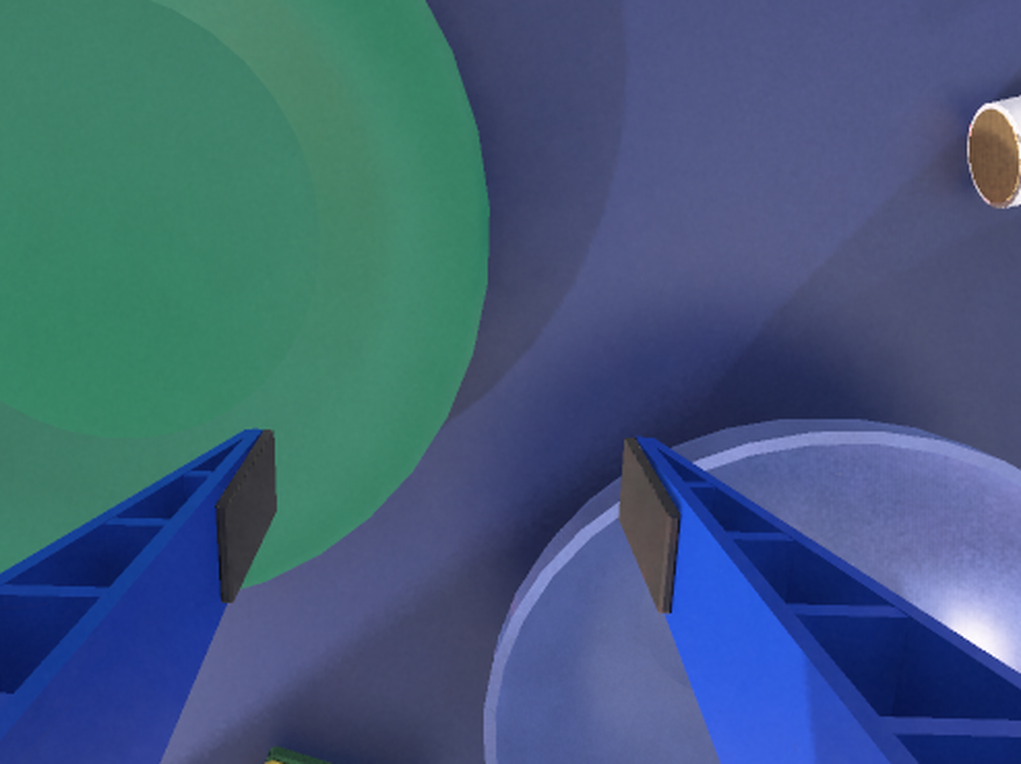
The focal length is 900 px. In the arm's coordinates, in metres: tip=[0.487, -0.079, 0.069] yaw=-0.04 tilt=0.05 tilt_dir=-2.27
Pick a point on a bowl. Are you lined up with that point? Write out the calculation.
Bowl: at (881, 508)
Going straight down, the gripper lands at: (461, 339)
Offset right in the picture: about 0.121 m
Offset up in the picture: about -0.049 m
Picture right, in the arm's axes = (cos(yaw), sin(yaw)) = (cos(-0.04), sin(-0.04)) = (0.999, -0.040)
Picture up, in the arm's axes = (-sin(yaw), cos(yaw)) = (0.040, 0.999)
Move = offset right * picture right + offset up * picture up = 0.121 * (0.999, -0.040) + (-0.049) * (0.040, 0.999) = (0.119, -0.054) m
New position = tip + move = (0.487, -0.079) + (0.119, -0.054) = (0.606, -0.133) m
Length of the move = sqrt(0.119^2 + (-0.054)^2) = 0.131 m
Lined up (within 0.02 m)? 0.131 >= 0.02, so no
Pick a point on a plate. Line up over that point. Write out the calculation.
Plate: at (110, 211)
Going straight down, the gripper lands at: (461, 339)
Offset right in the picture: about -0.098 m
Offset up in the picture: about 0.028 m
Picture right, in the arm's axes = (cos(yaw), sin(yaw)) = (cos(-0.04), sin(-0.04)) = (0.999, -0.040)
Picture up, in the arm's axes = (-sin(yaw), cos(yaw)) = (0.040, 0.999)
Move = offset right * picture right + offset up * picture up = -0.098 * (0.999, -0.040) + 0.028 * (0.040, 0.999) = (-0.097, 0.032) m
New position = tip + move = (0.487, -0.079) + (-0.097, 0.032) = (0.390, -0.047) m
Length of the move = sqrt((-0.097)^2 + 0.032^2) = 0.102 m
Lined up before the move (within 0.02 m)? 0.102 >= 0.02, so no
